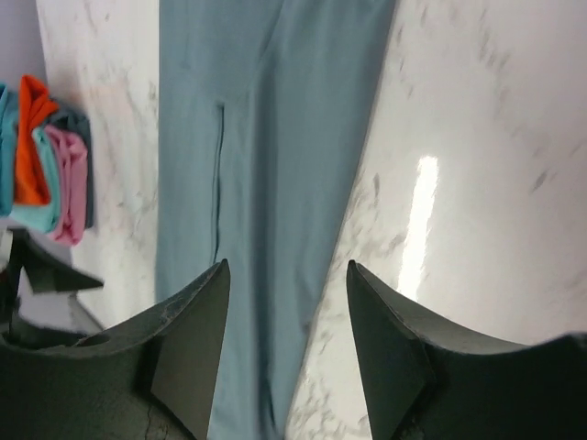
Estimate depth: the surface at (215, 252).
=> Roughly 38.3 centimeters.
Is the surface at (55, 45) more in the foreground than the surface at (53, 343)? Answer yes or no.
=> no
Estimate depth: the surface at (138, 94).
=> Somewhere near 43.5 centimeters.
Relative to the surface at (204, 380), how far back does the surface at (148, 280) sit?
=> Approximately 41.3 centimeters.
